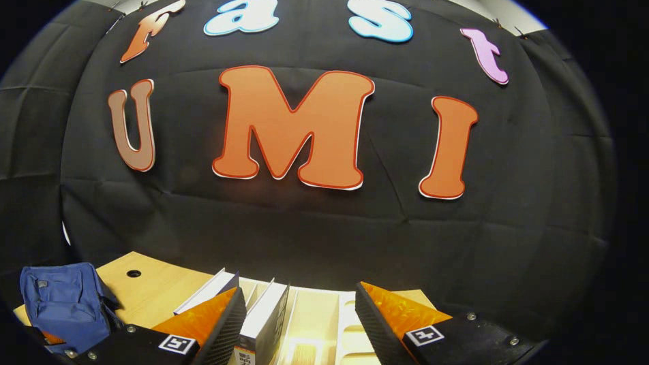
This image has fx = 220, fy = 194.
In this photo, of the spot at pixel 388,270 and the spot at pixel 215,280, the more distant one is the spot at pixel 388,270.
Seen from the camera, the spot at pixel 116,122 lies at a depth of 41 cm.
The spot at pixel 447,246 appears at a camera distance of 55 cm.
